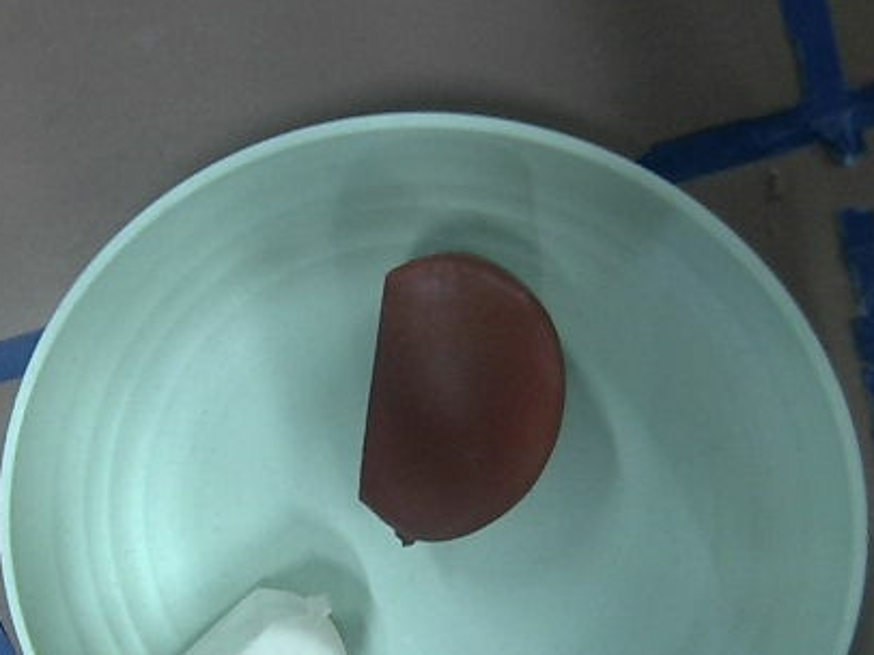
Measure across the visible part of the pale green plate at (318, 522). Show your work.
Actual size ≈ 19.6 cm
Opposite edges: (1, 522), (864, 522)
Apparent size = 864 − 1 = 863 px
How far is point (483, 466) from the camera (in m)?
0.21
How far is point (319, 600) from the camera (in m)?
0.24
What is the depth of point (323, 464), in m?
0.25
